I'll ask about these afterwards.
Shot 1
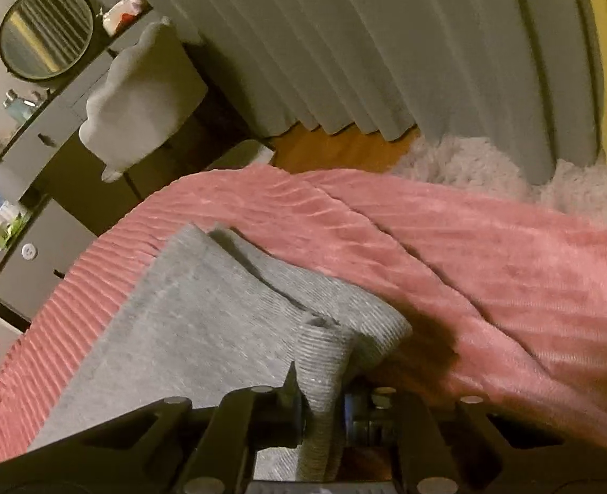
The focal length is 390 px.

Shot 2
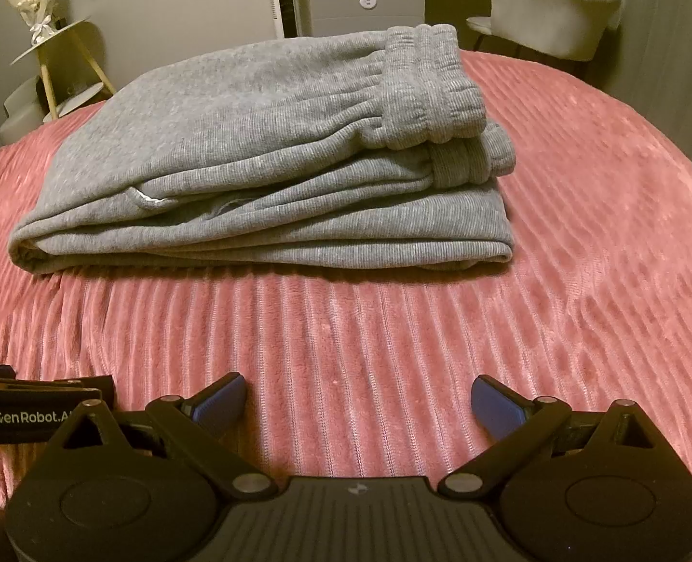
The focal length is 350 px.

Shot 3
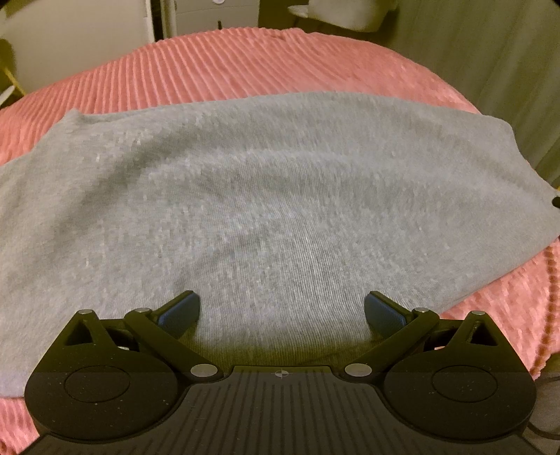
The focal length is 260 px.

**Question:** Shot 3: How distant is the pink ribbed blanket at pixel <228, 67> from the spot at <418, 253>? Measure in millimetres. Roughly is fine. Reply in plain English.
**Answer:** Around 325 millimetres, point to point.

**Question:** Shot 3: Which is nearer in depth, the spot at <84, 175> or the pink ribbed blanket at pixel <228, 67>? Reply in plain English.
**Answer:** Should be the spot at <84, 175>.

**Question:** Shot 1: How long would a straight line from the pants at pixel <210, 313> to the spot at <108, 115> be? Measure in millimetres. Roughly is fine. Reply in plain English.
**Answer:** About 1109 millimetres.

